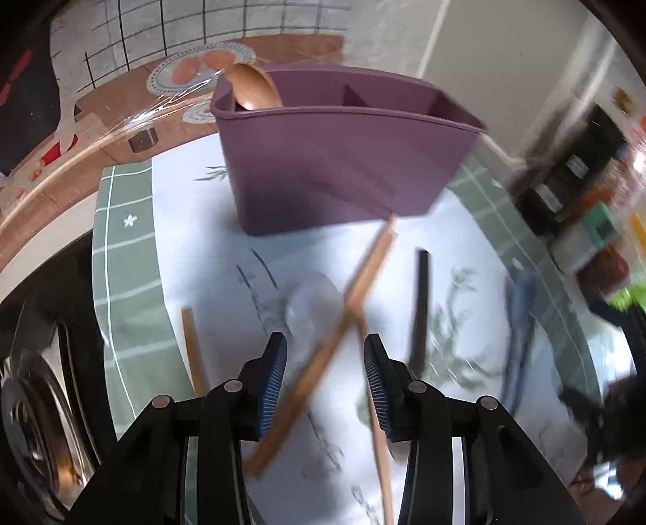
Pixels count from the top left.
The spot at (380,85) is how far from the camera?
0.159 meters, roughly.
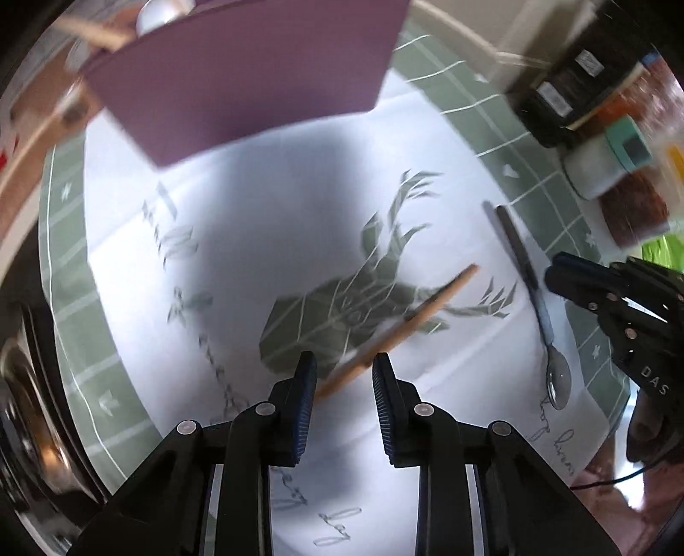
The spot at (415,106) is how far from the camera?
0.174 meters, roughly.
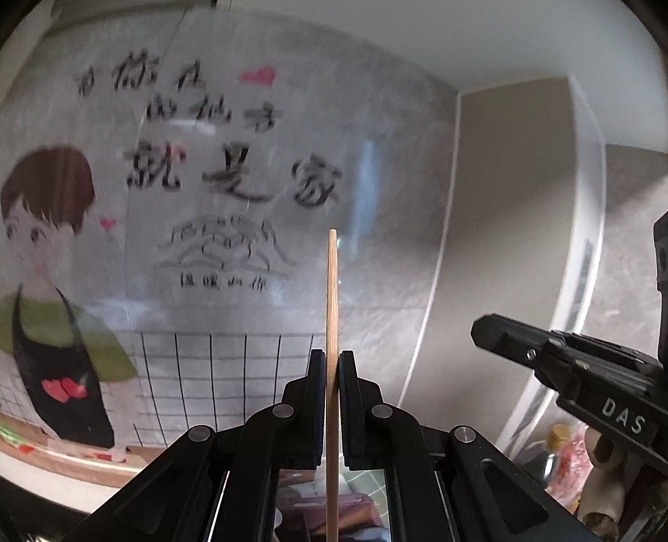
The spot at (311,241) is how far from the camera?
0.295 meters, roughly.
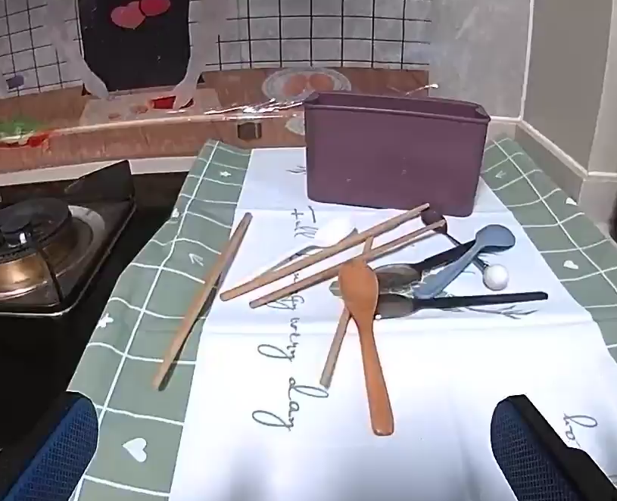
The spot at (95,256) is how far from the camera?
0.393 meters, roughly.
